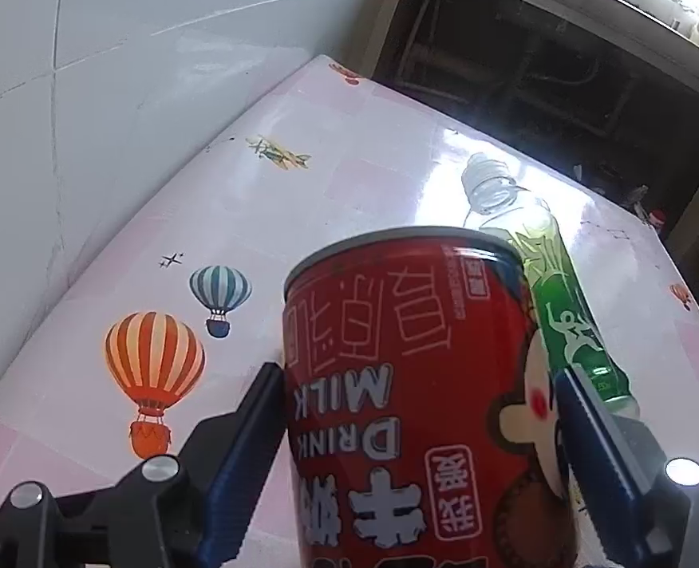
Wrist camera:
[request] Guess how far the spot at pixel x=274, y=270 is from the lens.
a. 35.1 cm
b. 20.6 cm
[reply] a
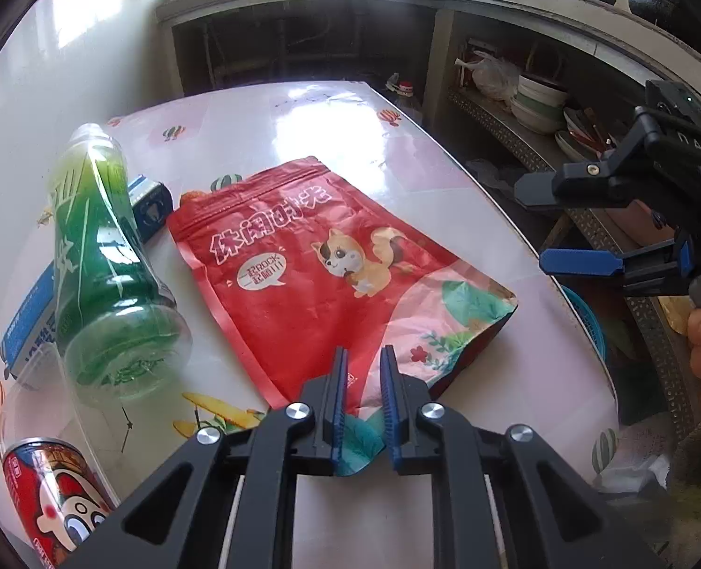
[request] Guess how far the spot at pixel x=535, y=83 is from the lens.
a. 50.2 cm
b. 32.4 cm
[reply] a
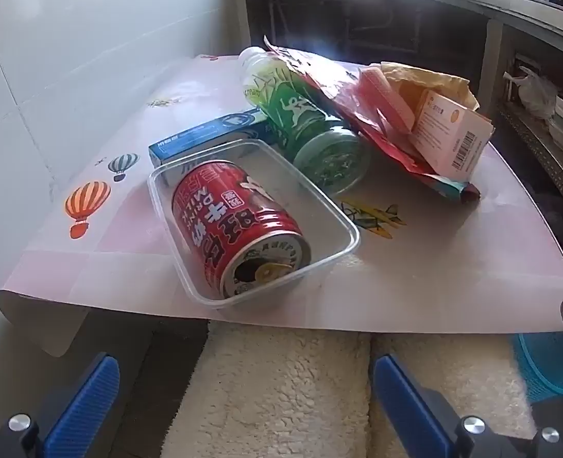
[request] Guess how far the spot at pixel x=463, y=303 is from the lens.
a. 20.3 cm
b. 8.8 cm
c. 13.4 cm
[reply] a
